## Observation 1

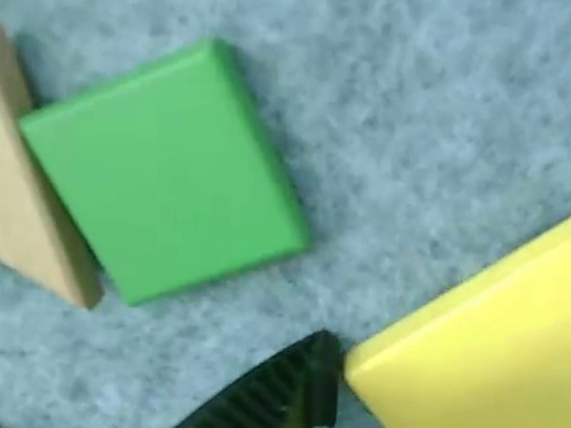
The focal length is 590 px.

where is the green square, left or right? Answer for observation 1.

left

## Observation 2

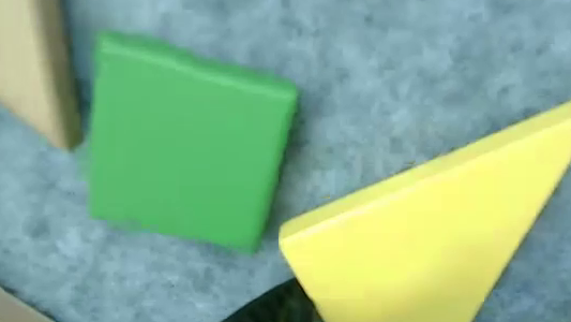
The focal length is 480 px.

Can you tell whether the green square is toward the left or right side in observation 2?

left

